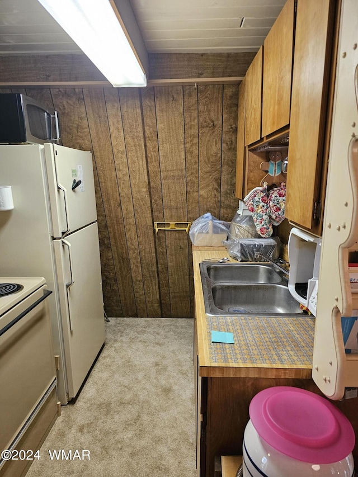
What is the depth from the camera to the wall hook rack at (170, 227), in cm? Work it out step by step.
Opposite edges: (153, 227), (190, 227)
Physical size parallel to the image plane ≈ 36.9 cm
Size in pixels = 190 − 153 = 37 px
Focal length ≈ 280 px
Depth = focal length × physical size / size in pixels = 280 × 36.9 / 37 = 279.2 cm
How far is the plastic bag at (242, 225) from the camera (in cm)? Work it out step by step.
Opposite edges: (228, 235), (259, 235)
Physical size parallel to the image plane ≈ 25.4 cm
Size in pixels = 259 − 228 = 31 px
Depth = focal length × physical size / size in pixels = 280 × 25.4 / 31 = 229.4 cm
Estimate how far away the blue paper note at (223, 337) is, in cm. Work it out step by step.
Opposite edges: (210, 336), (233, 338)
Physical size parallel to the image plane ≈ 9.4 cm
Size in pixels = √((233 − 210)² + (338 − 336)²) = 23 px
Depth = focal length × physical size / size in pixels = 280 × 9.4 / 23 = 114.4 cm
